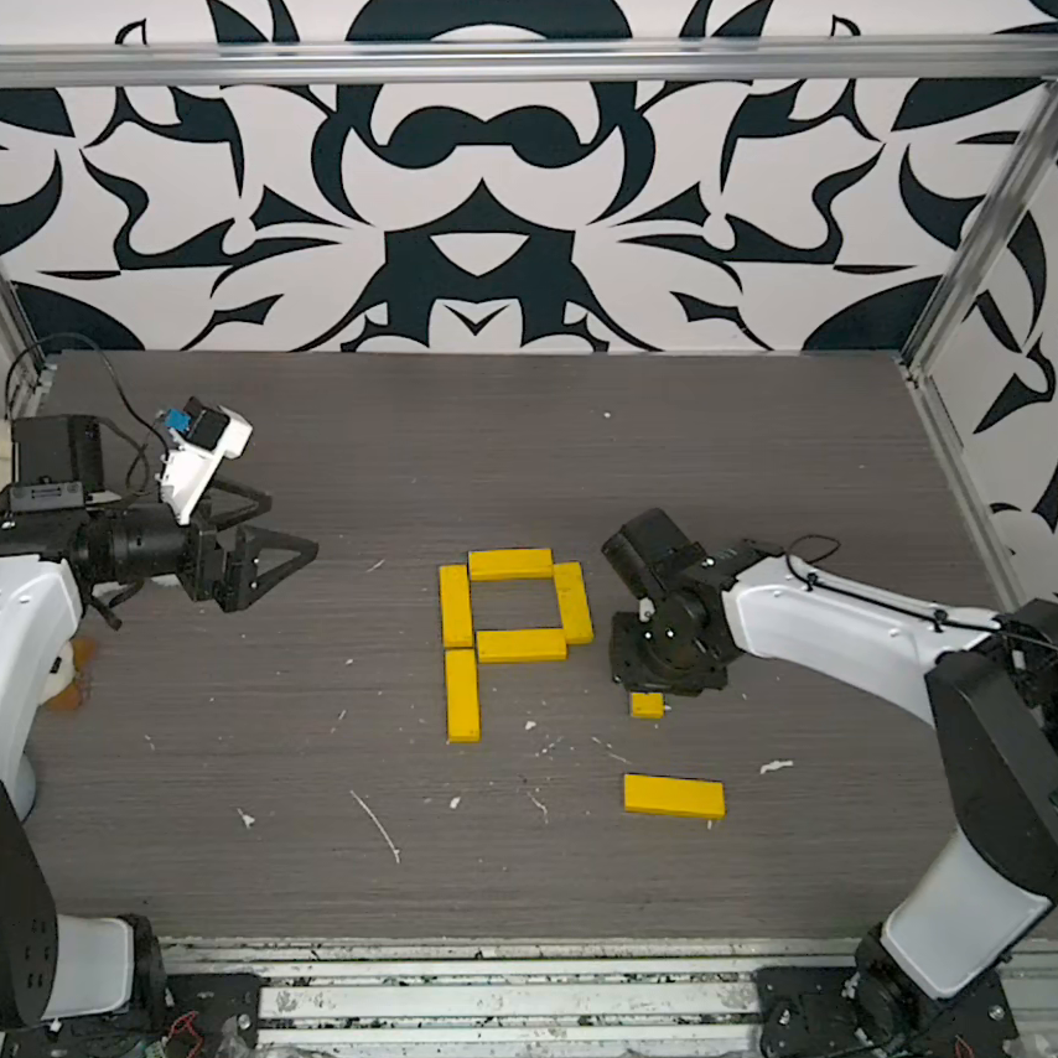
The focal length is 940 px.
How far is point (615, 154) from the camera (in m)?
1.047
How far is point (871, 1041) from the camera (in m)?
0.733
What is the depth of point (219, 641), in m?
0.970
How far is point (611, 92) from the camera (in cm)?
99.2
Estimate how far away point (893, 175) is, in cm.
107.7
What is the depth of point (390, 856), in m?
0.844
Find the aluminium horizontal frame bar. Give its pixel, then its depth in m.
(107, 61), 0.944 m
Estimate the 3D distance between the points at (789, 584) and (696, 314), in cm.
65.7
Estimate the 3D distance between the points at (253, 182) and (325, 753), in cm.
62.9
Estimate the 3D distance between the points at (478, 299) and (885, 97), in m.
0.503
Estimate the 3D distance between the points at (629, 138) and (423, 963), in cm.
85.0
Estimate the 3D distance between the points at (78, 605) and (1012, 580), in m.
1.015
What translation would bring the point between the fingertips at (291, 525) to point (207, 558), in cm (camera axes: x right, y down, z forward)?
-5.1, 1.8, -8.6
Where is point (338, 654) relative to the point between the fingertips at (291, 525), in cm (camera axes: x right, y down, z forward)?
2.3, 14.5, 16.5
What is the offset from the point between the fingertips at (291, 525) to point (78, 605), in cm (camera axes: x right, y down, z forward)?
-10.7, 3.6, -19.4
